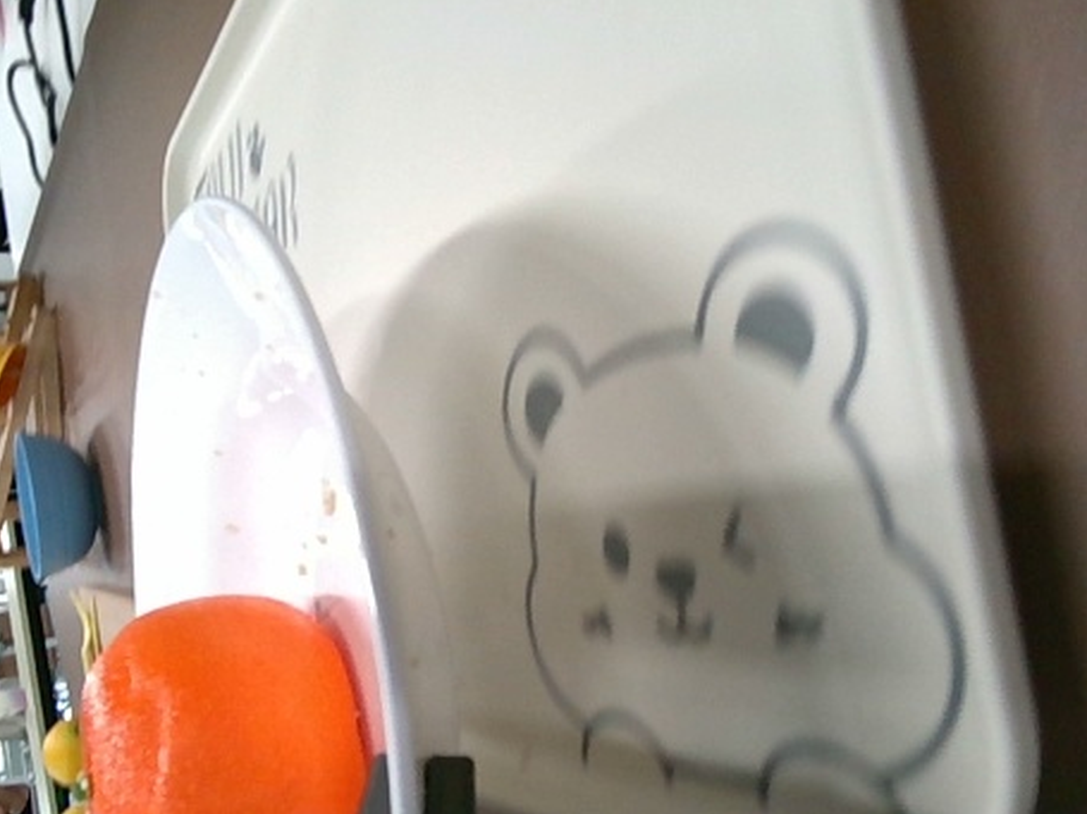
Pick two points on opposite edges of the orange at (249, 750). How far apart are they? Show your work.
True size ≈ 5.4 cm
Edge pixels: (87, 763), (358, 742)
Size in pixels = √((358 − 87)² + (763 − 742)²) = 272 px
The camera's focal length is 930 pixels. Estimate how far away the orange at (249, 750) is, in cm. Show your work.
Depth = focal length × true size / size in pixels = 930 × 5.4 / 272 = 18.5 cm
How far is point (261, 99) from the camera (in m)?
0.350
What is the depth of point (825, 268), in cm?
14.9
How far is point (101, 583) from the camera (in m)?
0.828
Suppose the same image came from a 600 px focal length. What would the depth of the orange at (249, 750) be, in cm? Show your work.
Depth = focal length × true size / size in pixels = 600 × 5.4 / 272 = 11.9 cm
